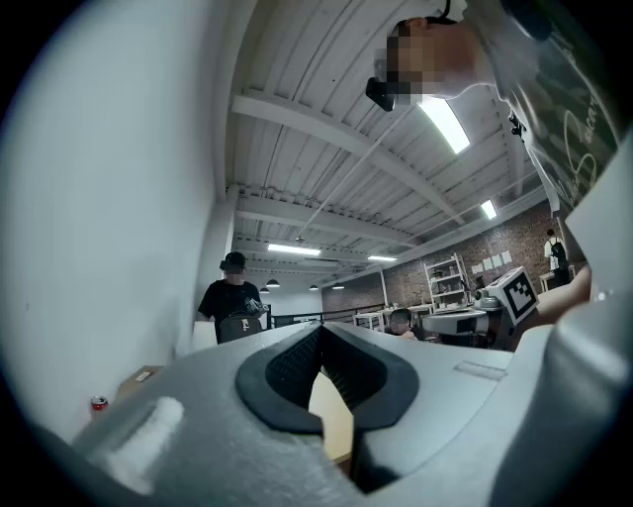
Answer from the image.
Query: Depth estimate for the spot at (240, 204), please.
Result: 7.4ft
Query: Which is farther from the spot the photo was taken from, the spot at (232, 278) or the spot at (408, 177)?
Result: The spot at (408, 177)
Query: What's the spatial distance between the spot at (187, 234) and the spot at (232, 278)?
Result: 1.8ft
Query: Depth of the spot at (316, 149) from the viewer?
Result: 5.5ft
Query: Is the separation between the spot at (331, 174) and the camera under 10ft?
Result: Yes
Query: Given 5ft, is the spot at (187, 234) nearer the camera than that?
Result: Yes
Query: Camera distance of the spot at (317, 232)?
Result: 12.3ft
